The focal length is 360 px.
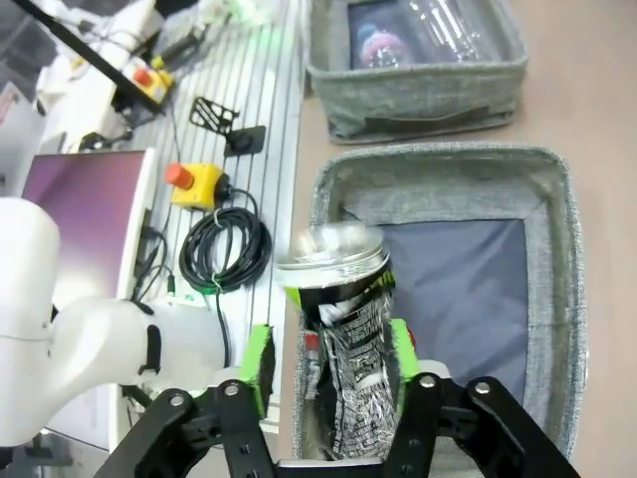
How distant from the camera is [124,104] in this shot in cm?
78.4

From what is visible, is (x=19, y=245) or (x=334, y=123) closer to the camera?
(x=19, y=245)

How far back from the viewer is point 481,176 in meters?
0.318

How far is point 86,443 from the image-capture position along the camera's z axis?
20.53 inches

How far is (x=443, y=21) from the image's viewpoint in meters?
0.409

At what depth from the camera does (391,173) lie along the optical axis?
342 mm

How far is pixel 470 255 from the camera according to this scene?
0.326 metres

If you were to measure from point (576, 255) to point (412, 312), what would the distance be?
161 millimetres

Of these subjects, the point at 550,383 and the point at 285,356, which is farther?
the point at 285,356

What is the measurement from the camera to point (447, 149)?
0.278 meters

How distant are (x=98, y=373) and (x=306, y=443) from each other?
0.244 meters

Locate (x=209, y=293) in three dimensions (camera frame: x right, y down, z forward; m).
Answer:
(-0.176, 0.074, 0.554)

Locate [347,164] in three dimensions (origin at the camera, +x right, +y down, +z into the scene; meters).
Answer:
(0.025, -0.074, 0.317)

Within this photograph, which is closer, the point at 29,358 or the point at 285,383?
the point at 29,358

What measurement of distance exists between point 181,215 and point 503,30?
23.70 inches

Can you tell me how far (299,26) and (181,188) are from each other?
0.453 meters

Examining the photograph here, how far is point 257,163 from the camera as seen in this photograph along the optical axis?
24.59 inches
